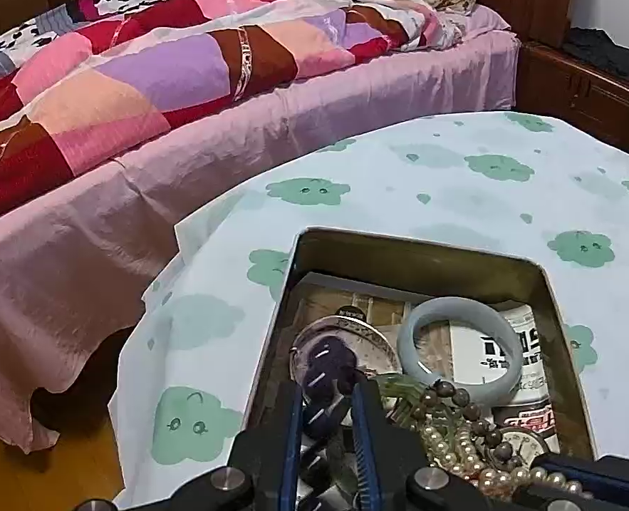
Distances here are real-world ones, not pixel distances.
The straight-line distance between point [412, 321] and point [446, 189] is 169 millimeters.
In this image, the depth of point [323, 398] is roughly 123 millimeters.
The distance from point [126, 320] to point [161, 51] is 551 millimeters.
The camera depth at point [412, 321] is 238 millimeters.
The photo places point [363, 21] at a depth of 1167 millimeters.
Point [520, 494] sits 111 millimeters from the camera.
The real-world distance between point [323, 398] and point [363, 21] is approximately 1285 millimeters.
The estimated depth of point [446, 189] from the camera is 366 millimeters.
